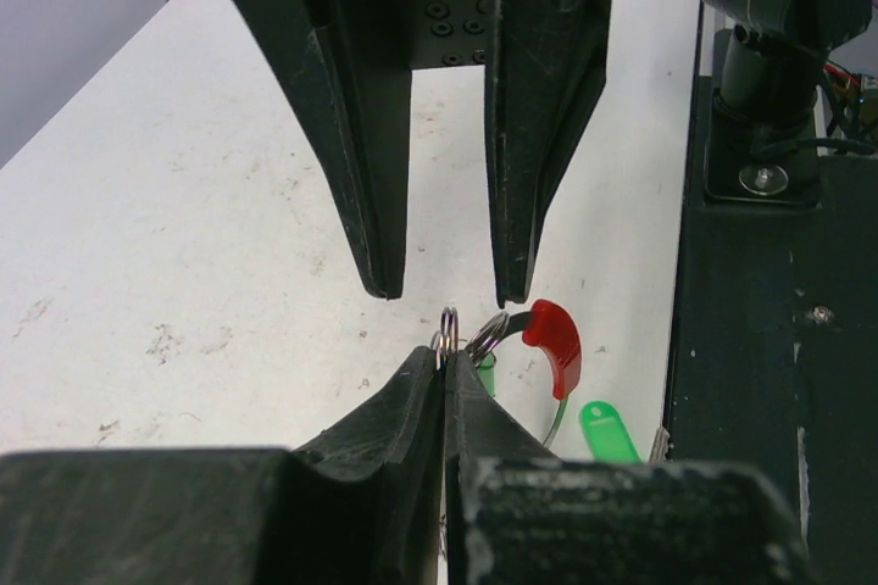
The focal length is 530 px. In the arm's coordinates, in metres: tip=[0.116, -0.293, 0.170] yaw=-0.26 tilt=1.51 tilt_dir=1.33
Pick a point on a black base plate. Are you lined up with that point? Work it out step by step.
Black base plate: at (801, 367)
Spot straight below the gripper: (509, 507)
Gap right in the image: about 0.164 m
Gap up in the image: about 0.067 m
Image right, in the arm's axes = (cos(yaw), sin(yaw)) = (cos(-0.26), sin(-0.26)) = (0.966, -0.257)
Image up, in the arm's axes = (-sin(yaw), cos(yaw)) = (0.257, 0.966)
Move = gap right * image right + gap up * image up = 0.164 * (0.966, -0.257) + 0.067 * (0.257, 0.966) = (0.176, 0.023) m
Goal = tip + move = (0.116, -0.293) + (0.176, 0.023) = (0.292, -0.270) m
Length of the move = sqrt(0.176^2 + 0.023^2) = 0.177 m
Lined up (within 0.02 m)? 0.177 >= 0.02, so no
